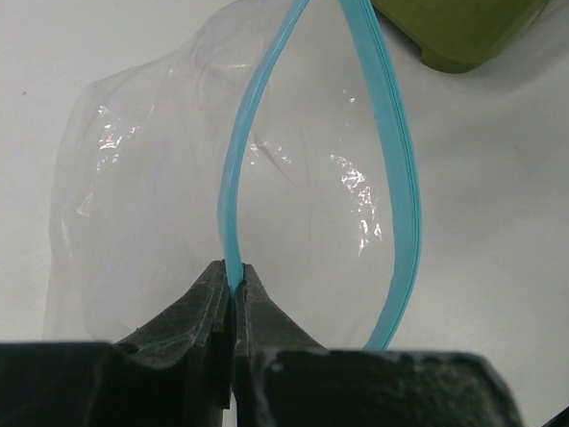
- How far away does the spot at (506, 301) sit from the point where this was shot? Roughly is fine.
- about 15 inches
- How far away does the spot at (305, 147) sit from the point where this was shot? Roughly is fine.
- about 16 inches
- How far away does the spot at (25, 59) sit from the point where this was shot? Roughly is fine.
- about 16 inches
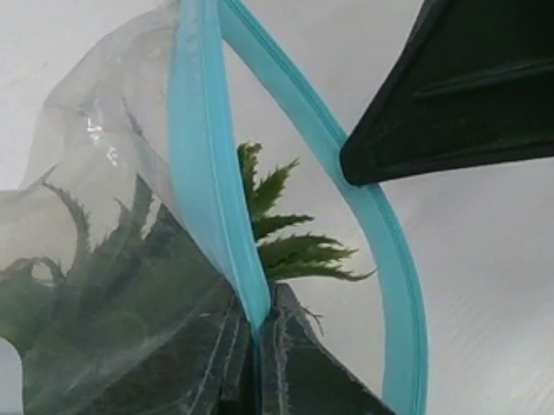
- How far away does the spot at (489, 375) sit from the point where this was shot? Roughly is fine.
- about 14 inches
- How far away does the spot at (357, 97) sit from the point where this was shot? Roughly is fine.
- about 17 inches
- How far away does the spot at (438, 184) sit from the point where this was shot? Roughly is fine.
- about 16 inches
